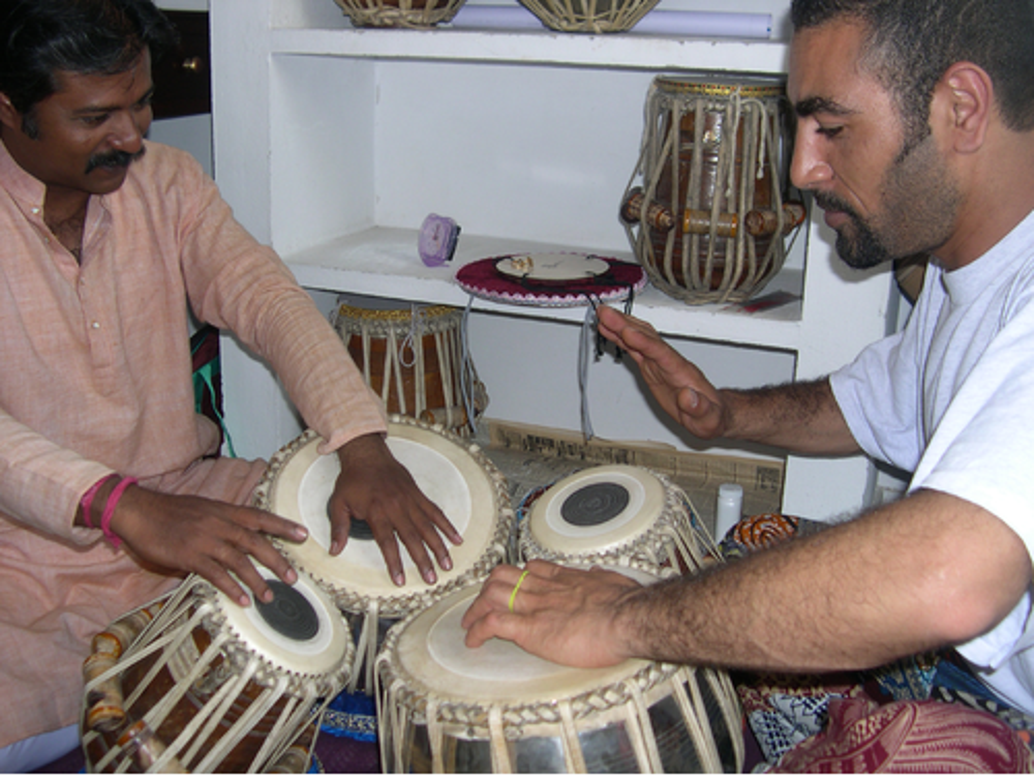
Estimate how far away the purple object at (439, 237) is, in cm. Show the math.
Endpoints: (435, 213), (435, 267)
Physical span ≈ 15.1 cm
Apparent span = 267 - 213 = 54 px
Focal length ≈ 920 px
Depth = focal length * physical span / apparent span = 920 * 15.1 / 54 = 257.3 cm
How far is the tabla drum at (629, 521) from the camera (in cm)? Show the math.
Endpoints: (518, 534), (719, 557)
Physical span ≈ 36.7 cm
Apparent span = sqrt((719 - 518)^2 + (557 - 534)^2) = 202 px
Depth = focal length * physical span / apparent span = 920 * 36.7 / 202 = 167.1 cm
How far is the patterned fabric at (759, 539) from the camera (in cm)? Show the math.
Endpoints: (718, 547), (798, 517)
Physical span ≈ 17.1 cm
Apparent span = sqrt((798 - 718)^2 + (547 - 517)^2) = 85 px
Depth = focal length * physical span / apparent span = 920 * 17.1 / 85 = 185.1 cm
